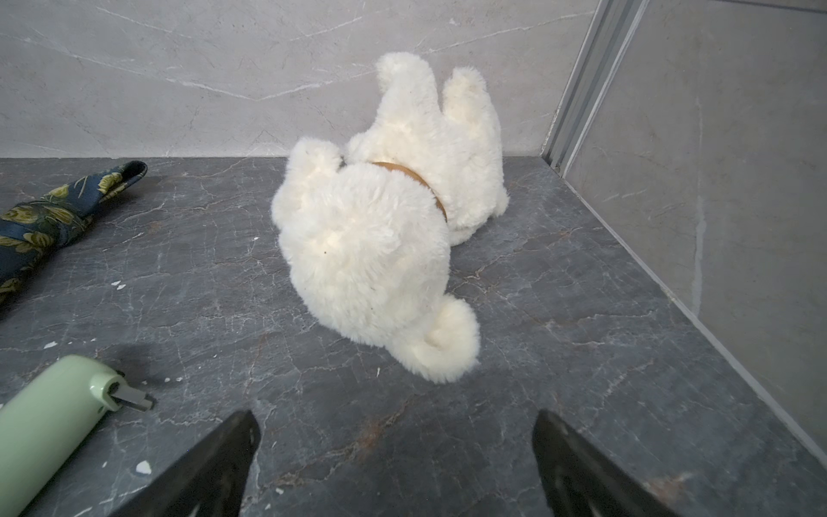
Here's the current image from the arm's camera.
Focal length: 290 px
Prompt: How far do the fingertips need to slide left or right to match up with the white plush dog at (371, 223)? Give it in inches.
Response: My estimate is 0.6 in left.

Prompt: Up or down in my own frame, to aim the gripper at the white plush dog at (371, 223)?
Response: The gripper should go up.

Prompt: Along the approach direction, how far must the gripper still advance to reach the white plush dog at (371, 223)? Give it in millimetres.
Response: It's 82 mm.

